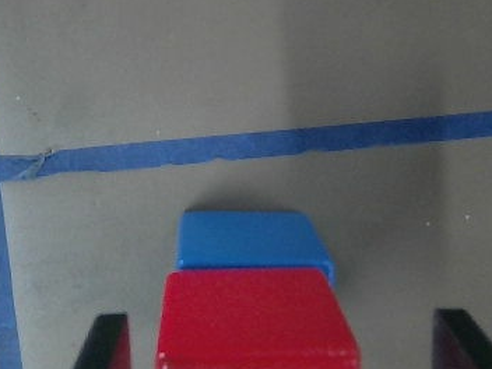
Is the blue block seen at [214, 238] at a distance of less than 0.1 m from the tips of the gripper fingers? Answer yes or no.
yes
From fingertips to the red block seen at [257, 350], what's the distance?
Distance is 0.7 cm.
